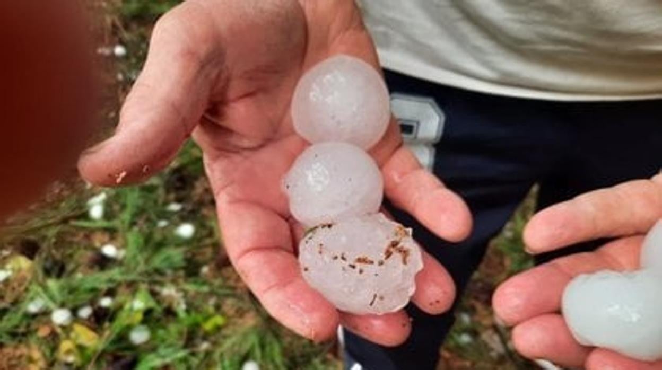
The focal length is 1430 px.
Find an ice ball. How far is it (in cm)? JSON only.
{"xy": [362, 263], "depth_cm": 60.0}
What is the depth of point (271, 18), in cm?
61.5
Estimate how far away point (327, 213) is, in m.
0.619
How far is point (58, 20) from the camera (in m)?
0.345
